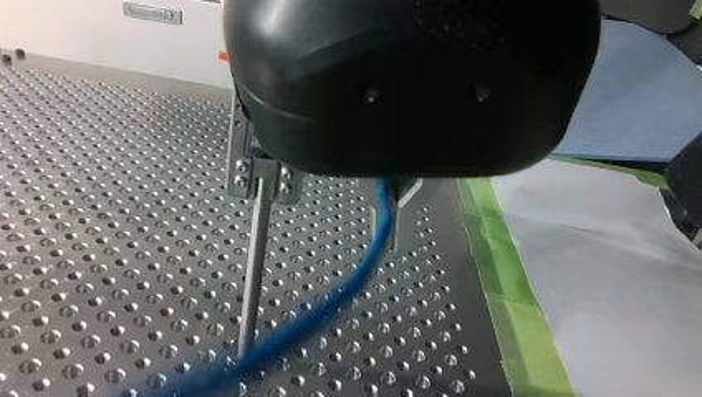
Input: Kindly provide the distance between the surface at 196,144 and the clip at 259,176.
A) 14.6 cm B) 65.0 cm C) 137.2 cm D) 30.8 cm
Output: D
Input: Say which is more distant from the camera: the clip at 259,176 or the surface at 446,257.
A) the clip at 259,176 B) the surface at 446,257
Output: B
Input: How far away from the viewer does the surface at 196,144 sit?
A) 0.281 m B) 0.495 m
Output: B
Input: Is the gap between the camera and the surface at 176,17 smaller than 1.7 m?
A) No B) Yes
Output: B
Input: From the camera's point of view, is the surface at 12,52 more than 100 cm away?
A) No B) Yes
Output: A
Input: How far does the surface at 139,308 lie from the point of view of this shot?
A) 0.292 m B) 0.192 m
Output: A
